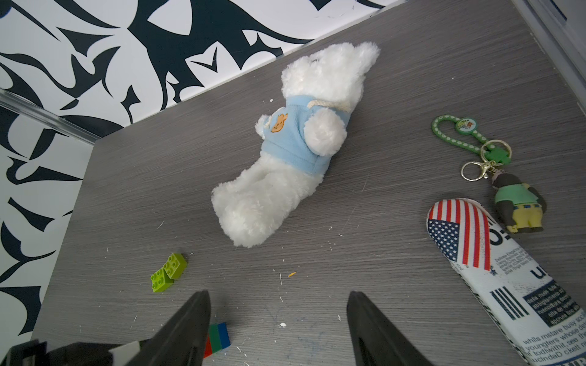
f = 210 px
In the photo, the flag-printed pouch near [494, 272] is found to the right of the gripper.
To line up with the blue shirt near [294, 151], the gripper must shift right.
Counting only the direction the gripper points, the blue shirt near [294, 151] is ahead of the jaw tips by 20 centimeters.
